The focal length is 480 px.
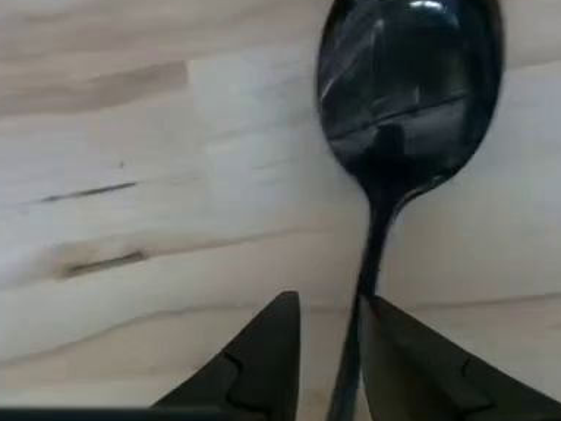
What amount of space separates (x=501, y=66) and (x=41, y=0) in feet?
0.398

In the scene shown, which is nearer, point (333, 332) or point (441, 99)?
point (441, 99)

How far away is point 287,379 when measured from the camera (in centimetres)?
7.7

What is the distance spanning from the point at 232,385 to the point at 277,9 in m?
0.097

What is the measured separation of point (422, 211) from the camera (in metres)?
0.126

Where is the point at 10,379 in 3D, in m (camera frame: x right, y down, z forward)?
(-0.085, 0.053, 0.147)

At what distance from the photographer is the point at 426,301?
0.424ft

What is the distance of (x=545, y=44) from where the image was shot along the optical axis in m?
0.118

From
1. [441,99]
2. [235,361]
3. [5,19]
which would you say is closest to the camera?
[235,361]

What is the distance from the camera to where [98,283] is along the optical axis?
0.458 ft

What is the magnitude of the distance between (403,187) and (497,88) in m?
0.033

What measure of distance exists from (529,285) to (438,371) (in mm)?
74

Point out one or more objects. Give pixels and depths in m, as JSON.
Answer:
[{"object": "black spoon", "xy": [407, 68], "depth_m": 0.112}]

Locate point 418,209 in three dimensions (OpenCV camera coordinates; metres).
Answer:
(0.037, 0.000, 0.127)

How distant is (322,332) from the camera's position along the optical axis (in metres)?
0.134

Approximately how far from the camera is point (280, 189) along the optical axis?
0.427ft

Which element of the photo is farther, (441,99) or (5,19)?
(5,19)

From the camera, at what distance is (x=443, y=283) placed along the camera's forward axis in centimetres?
12.8
